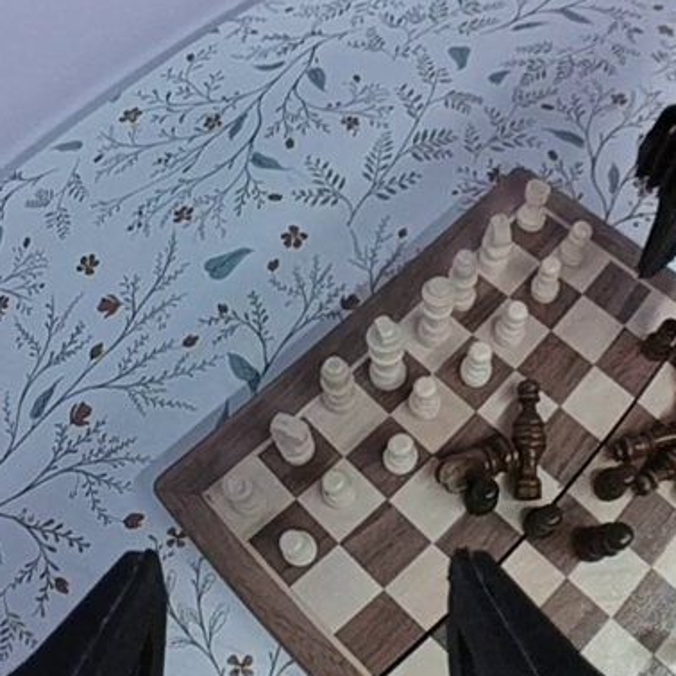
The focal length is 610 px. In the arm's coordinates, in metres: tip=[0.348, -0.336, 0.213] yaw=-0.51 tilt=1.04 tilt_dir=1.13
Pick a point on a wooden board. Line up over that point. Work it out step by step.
Wooden board: pixel (358, 616)
Going straight down, the gripper lands at: (354, 611)
Offset right in the picture ≈ 0.001 m
Offset up in the picture ≈ -0.003 m
Picture right, in the arm's axes = (cos(yaw), sin(yaw)) = (cos(-0.51), sin(-0.51)) = (0.873, -0.488)
Picture up, in the arm's axes = (-sin(yaw), cos(yaw)) = (0.488, 0.873)
Move = offset right × picture right + offset up × picture up = 0.001 × (0.873, -0.488) + (-0.003) × (0.488, 0.873) = (-0.001, -0.003) m
Target = tip + move = (0.348, -0.336) + (-0.001, -0.003) = (0.347, -0.339) m
Length of the move = √((-0.001)² + (-0.003)²) = 0.003 m
Already lined up (within 0.02 m)? 0.003 < 0.02, so yes
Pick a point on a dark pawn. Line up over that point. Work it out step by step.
Dark pawn: pixel (598, 540)
Going straight down, the gripper lands at: (354, 611)
Offset right in the picture ≈ 0.107 m
Offset up in the picture ≈ 0.020 m
Picture right, in the arm's axes = (cos(yaw), sin(yaw)) = (cos(-0.51), sin(-0.51)) = (0.873, -0.488)
Picture up, in the arm's axes = (-sin(yaw), cos(yaw)) = (0.488, 0.873)
Move = offset right × picture right + offset up × picture up = 0.107 × (0.873, -0.488) + 0.020 × (0.488, 0.873) = (0.103, -0.035) m
Target = tip + move = (0.348, -0.336) + (0.103, -0.035) = (0.451, -0.371) m
Length of the move = √(0.103² + (-0.035)²) = 0.109 m
Already lined up (within 0.02 m)? 0.109 ≥ 0.02, so no
